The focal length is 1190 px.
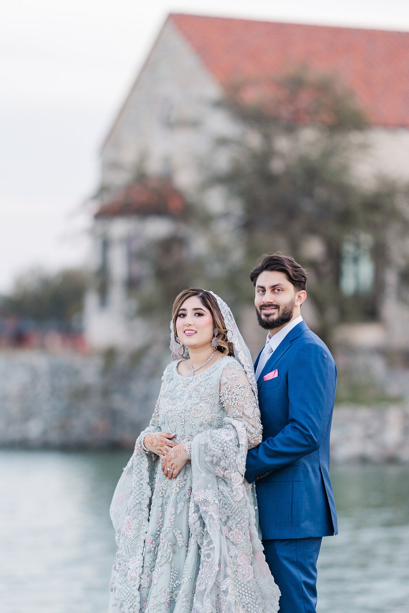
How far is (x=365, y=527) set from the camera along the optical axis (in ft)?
53.6

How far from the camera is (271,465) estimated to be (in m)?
4.95

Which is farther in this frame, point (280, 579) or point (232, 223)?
point (232, 223)

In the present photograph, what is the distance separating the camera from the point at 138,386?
2950 cm

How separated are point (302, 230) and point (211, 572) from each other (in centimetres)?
2191

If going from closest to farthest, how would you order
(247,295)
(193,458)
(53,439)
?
1. (193,458)
2. (247,295)
3. (53,439)

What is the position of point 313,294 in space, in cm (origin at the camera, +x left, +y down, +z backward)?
(-245, -26, -2661)

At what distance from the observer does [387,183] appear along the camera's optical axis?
26.8m

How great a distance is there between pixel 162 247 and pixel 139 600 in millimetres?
22603

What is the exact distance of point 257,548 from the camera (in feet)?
16.4

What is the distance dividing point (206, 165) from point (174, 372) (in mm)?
22010

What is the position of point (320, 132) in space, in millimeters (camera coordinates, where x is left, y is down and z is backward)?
(-2648, -3960, -27047)

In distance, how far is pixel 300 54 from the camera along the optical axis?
31.8 m

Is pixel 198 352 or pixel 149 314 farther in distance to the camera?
pixel 149 314

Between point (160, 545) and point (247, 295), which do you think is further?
point (247, 295)

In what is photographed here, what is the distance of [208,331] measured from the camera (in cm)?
512

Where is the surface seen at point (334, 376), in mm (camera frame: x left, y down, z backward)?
(-578, 309, -5247)

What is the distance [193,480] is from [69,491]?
16514 millimetres

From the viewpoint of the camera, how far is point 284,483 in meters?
5.07

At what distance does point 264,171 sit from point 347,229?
7.39 feet

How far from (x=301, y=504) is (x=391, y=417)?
69.2 ft

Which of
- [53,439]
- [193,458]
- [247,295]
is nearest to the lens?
[193,458]

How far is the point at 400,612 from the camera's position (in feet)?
36.0
